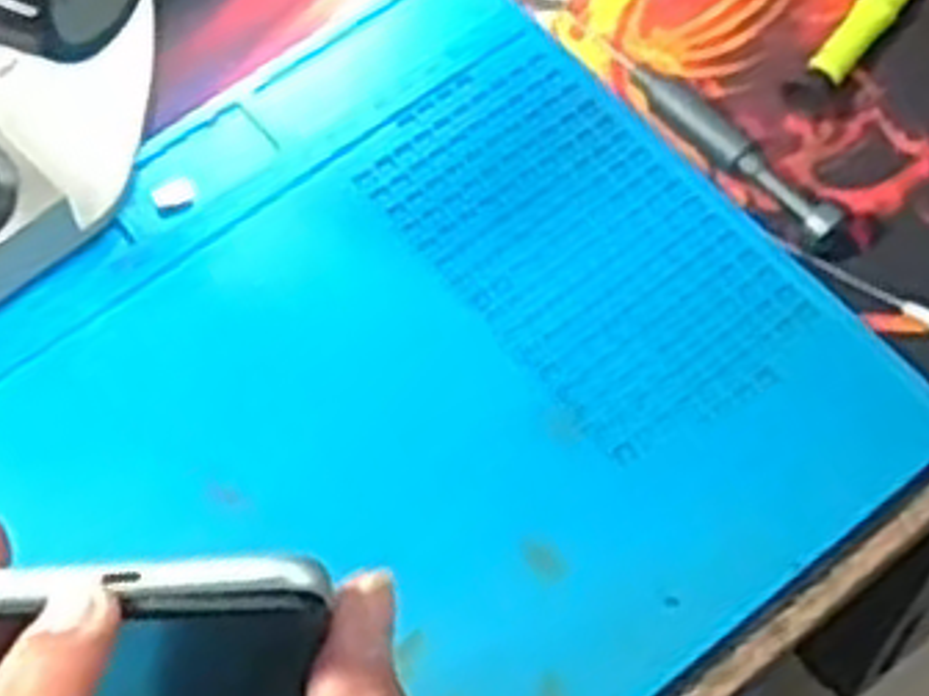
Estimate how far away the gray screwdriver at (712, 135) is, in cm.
53.5
